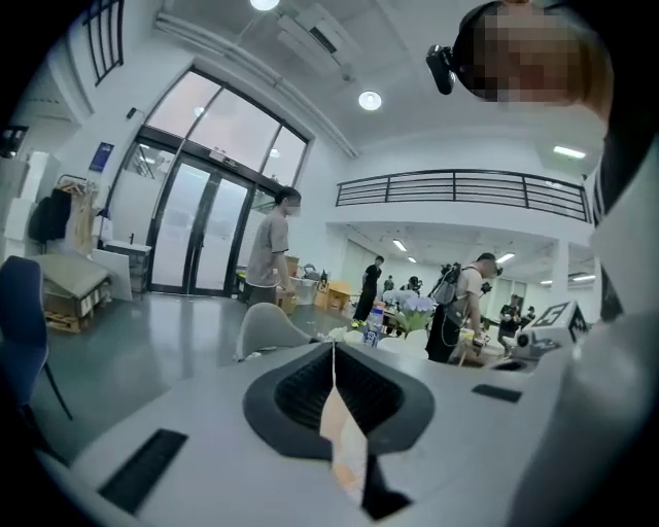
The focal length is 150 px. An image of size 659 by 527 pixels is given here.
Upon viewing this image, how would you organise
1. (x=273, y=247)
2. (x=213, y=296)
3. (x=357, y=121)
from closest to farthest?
(x=273, y=247) → (x=213, y=296) → (x=357, y=121)

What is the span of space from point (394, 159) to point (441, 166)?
1273mm

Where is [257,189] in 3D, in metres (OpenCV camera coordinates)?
(-1.673, -1.705, 3.101)

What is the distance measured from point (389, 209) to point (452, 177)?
5.247 ft

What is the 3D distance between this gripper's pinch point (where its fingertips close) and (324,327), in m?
2.958

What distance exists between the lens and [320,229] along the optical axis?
4.337m

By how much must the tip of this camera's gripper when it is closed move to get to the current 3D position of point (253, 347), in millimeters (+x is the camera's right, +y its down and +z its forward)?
(-422, 382, 604)

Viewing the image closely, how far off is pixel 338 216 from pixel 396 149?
2568 mm

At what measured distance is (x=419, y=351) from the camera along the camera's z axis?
0.423 metres

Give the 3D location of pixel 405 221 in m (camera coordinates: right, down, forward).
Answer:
(1.550, -0.927, 3.055)

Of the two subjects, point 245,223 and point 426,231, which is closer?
point 245,223

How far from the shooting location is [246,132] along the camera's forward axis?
255.5 centimetres

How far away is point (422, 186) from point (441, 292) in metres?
2.937

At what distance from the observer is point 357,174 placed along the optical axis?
424.4 cm

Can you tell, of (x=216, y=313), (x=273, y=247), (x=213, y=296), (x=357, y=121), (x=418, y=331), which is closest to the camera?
(x=418, y=331)

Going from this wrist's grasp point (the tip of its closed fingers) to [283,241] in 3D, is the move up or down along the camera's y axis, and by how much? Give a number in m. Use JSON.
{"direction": "up", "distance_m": 0.254}

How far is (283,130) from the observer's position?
3197 millimetres

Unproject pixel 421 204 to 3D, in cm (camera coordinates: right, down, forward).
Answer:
(187.0, -128.0, 286.2)

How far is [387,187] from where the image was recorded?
351.9 cm

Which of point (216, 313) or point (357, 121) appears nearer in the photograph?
point (216, 313)

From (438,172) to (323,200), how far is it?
9.844 feet

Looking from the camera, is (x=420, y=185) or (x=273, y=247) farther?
(x=420, y=185)

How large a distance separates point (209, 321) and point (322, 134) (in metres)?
5.228

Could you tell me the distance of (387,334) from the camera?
10.555 ft

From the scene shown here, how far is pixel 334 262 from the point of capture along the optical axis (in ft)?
16.426

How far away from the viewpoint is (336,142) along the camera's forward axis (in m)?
3.986

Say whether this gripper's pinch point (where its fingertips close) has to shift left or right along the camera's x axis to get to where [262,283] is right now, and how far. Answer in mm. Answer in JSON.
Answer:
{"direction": "left", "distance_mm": 615}
